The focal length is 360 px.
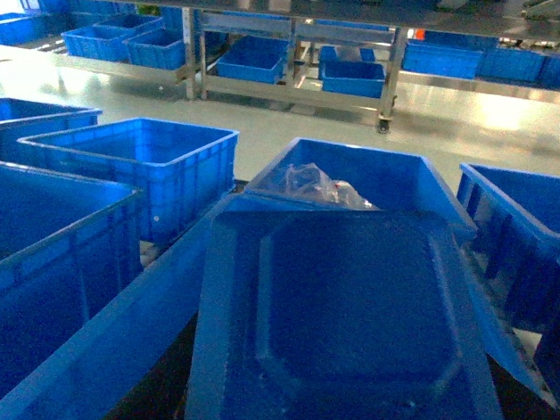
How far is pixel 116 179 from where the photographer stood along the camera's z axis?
0.66 meters

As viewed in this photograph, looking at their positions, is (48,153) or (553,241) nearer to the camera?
(553,241)

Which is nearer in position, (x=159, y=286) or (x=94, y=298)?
(x=159, y=286)

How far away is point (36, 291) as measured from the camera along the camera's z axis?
1.202 ft

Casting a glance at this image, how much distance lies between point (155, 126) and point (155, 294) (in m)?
0.83

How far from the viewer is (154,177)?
64.3 cm

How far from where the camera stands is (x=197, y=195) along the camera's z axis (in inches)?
31.55

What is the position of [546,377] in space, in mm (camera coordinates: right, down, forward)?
(364, 230, 474)

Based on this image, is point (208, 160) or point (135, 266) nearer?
point (135, 266)

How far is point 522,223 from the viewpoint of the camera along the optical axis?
1.802 ft

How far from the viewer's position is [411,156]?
3.003ft

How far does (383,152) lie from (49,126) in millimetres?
873

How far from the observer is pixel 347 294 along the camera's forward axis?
65mm

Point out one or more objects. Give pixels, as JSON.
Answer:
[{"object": "blue bin", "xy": [387, 177]}]

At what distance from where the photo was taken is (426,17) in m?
0.73

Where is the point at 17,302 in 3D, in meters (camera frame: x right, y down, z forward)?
(-0.253, 0.090, 0.347)

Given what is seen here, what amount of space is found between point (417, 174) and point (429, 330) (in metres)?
0.91

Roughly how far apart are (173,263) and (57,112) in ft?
3.32
